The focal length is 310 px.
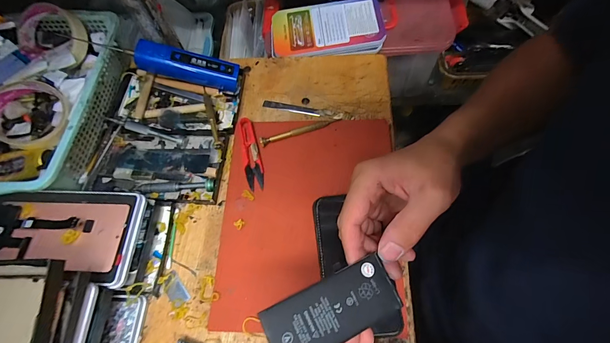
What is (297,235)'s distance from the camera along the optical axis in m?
0.356

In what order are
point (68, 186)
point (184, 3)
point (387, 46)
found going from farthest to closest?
point (184, 3)
point (387, 46)
point (68, 186)

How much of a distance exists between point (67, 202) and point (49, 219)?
23 millimetres

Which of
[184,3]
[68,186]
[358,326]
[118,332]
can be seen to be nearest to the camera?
[358,326]

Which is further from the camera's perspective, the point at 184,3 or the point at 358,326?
the point at 184,3

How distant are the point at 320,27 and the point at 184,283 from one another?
41.8 centimetres

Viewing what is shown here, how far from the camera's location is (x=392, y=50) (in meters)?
0.504

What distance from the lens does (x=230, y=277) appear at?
0.343m

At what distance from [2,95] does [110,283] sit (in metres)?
0.276

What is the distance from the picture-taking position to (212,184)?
1.258 feet

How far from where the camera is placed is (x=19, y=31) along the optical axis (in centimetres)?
41.6

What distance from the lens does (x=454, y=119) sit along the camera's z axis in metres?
0.295

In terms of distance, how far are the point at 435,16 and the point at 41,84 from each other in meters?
0.580

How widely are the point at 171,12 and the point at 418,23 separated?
477mm

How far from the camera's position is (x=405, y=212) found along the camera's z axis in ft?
0.782

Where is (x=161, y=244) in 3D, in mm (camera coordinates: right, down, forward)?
(-168, 85, 368)

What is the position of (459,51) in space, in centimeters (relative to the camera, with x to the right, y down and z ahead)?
(30.9, -24.1, 62.8)

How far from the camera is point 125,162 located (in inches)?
16.04

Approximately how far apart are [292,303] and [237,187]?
0.644 ft

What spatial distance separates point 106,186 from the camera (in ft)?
1.321

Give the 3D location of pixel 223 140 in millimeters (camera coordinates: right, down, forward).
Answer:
(-109, -42, 421)

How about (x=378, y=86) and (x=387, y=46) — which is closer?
(x=378, y=86)
